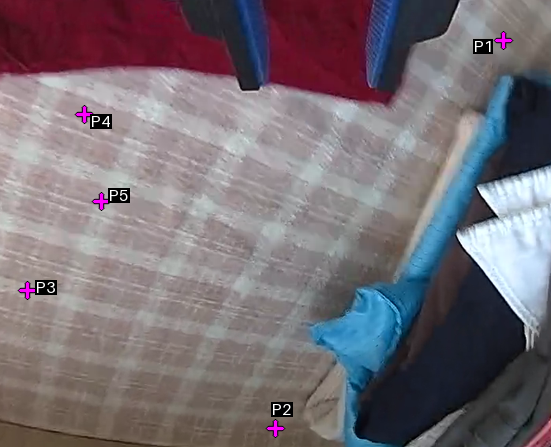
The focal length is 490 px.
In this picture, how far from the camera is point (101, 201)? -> 229 millimetres
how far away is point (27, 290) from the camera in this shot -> 240 millimetres
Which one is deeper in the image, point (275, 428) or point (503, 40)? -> point (275, 428)
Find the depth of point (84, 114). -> 205 millimetres
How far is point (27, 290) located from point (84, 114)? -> 104 millimetres
